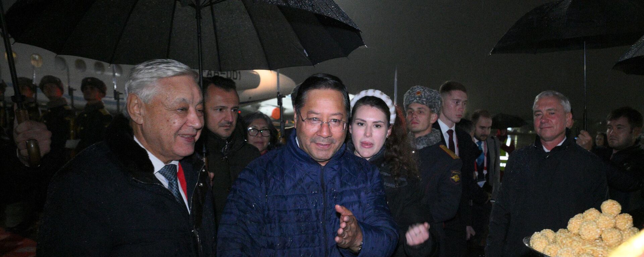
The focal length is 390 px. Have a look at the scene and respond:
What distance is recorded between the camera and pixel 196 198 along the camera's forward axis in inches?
78.0

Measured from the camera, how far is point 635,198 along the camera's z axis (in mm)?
4738

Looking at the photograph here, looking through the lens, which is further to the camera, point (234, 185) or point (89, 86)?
point (89, 86)

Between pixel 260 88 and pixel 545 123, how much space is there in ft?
77.6

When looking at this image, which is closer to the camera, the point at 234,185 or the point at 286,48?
the point at 234,185

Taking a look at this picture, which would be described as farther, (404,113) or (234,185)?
(404,113)

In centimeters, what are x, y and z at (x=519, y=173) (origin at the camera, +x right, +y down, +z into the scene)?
(173, 39, 341)

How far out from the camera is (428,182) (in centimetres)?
322

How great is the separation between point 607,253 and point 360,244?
1.33 meters

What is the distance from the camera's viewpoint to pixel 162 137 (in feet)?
6.15

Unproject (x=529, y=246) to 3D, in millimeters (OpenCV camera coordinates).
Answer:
(1187, 676, 2232)

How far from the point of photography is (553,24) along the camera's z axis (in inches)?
143

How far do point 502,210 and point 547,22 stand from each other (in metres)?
1.84

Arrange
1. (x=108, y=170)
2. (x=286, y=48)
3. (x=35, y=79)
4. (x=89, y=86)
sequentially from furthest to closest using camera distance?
(x=35, y=79), (x=89, y=86), (x=286, y=48), (x=108, y=170)

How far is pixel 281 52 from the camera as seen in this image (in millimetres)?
3311

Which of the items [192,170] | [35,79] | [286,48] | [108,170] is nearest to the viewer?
[108,170]

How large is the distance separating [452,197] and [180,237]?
7.01 ft

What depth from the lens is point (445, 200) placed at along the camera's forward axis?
122 inches

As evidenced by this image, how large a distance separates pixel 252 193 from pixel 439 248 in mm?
1501

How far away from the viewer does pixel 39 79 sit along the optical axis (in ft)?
47.8

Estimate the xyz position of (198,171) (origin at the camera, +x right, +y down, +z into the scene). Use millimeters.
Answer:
(-663, 229, 2098)

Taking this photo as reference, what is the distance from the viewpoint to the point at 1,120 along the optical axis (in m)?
7.55

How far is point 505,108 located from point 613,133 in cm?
5709
